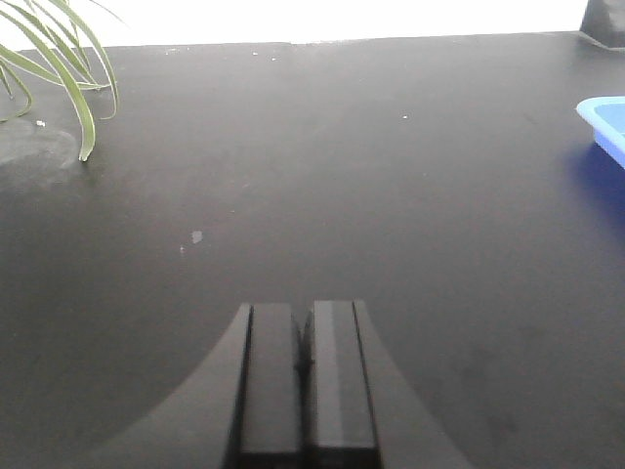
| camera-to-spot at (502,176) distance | 42.1 cm |
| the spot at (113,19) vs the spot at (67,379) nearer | the spot at (67,379) |
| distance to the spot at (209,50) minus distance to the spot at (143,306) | 39.9 cm |
